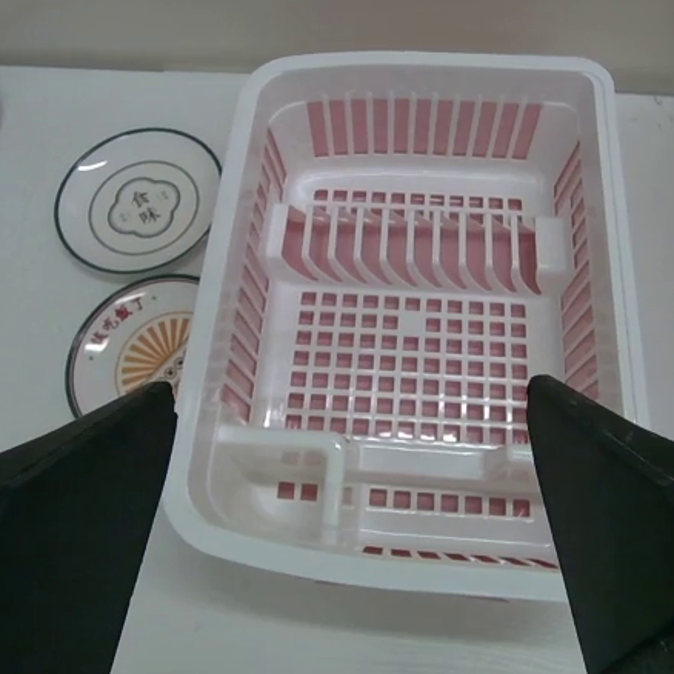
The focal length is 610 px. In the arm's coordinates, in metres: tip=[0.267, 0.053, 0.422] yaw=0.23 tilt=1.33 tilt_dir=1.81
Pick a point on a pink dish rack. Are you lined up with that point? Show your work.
Pink dish rack: at (420, 253)
Spot straight below the gripper: (381, 542)
Gap right in the image ~ 0.042 m
Gap up in the image ~ 0.261 m
Image right, in the arm's axes = (cos(yaw), sin(yaw)) = (cos(0.23), sin(0.23)) = (0.974, 0.228)
Image up, in the arm's axes = (-sin(yaw), cos(yaw)) = (-0.228, 0.974)
Move = gap right * image right + gap up * image up = 0.042 * (0.974, 0.228) + 0.261 * (-0.228, 0.974) = (-0.019, 0.264) m
Target = tip + move = (0.267, 0.053) + (-0.019, 0.264) = (0.248, 0.317) m
Distance to move = sqrt((-0.019)**2 + 0.264**2) = 0.265 m
Lined up (within 0.02 m)? 0.265 >= 0.02, so no
